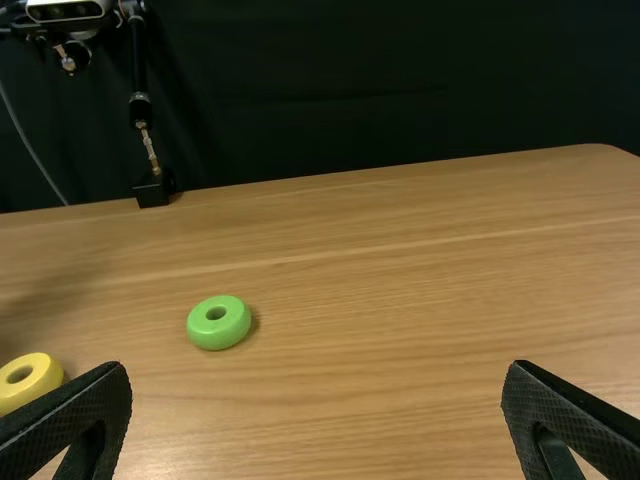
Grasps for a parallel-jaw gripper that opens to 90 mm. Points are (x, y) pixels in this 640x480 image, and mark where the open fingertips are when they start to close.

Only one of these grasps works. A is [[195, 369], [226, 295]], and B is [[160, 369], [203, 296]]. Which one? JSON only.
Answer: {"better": "A", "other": "slips"}

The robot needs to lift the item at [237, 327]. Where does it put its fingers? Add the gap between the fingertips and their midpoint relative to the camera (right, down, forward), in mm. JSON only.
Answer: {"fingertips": [[177, 343], [263, 313]], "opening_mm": 75, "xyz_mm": [-79, 74, 332]}

